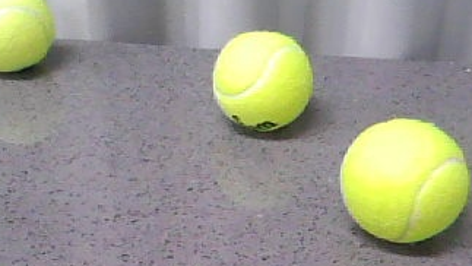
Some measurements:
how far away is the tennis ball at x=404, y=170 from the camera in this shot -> 360 millimetres
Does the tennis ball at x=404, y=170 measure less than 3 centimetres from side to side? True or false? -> False
